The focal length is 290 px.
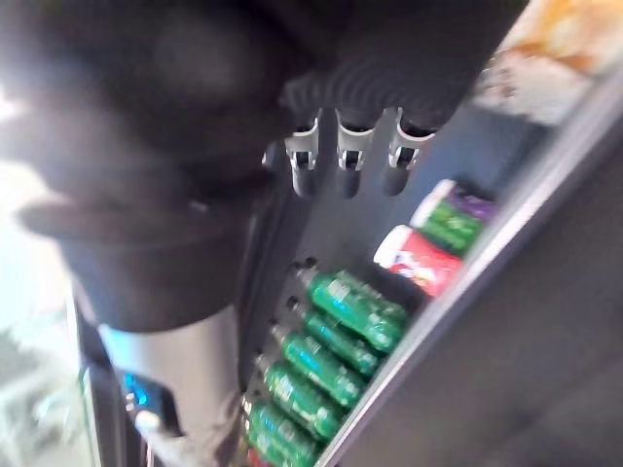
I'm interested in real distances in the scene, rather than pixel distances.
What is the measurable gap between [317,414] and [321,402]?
0.021 meters

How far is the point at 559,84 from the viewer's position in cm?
28.2

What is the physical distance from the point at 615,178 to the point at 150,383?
15.68 inches

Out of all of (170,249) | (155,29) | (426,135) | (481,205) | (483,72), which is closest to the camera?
(155,29)

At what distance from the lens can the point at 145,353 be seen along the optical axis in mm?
93

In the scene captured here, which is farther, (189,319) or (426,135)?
(426,135)

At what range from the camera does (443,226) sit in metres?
0.420

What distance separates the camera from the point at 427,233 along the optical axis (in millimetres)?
430

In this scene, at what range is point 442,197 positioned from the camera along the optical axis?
1.401 feet

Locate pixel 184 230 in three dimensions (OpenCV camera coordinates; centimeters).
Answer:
(-2.7, -0.4, 6.7)

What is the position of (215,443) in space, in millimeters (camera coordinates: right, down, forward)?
(-38, 85, 126)

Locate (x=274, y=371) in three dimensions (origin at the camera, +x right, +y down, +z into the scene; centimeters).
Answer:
(-5.5, 23.5, 55.2)

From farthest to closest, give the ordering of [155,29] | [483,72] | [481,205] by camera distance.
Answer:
[481,205] → [483,72] → [155,29]

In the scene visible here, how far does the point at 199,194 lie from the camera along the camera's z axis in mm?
63

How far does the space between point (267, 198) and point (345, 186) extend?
0.371ft

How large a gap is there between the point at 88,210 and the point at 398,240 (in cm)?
41.7

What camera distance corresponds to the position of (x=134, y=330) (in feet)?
0.286

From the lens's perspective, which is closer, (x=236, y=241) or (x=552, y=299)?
(x=236, y=241)

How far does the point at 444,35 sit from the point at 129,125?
61mm

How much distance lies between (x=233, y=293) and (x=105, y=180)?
49mm

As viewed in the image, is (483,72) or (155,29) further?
(483,72)

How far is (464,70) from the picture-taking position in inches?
2.66

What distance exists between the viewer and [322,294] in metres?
0.486
